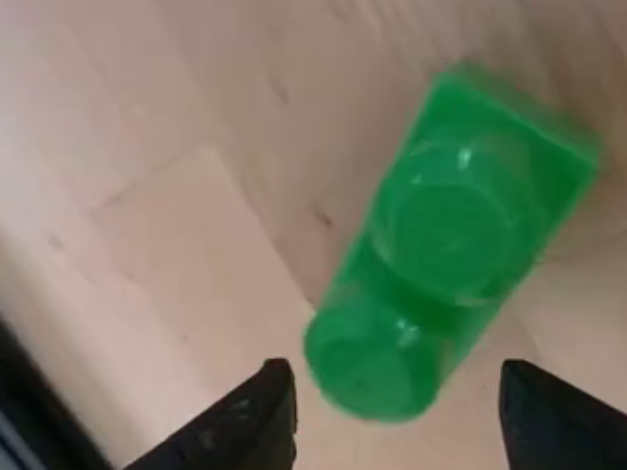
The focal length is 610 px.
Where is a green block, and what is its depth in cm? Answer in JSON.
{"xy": [454, 236], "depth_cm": 8.7}
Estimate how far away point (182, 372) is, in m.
0.18
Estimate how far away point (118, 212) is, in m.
0.16
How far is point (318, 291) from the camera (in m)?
0.14
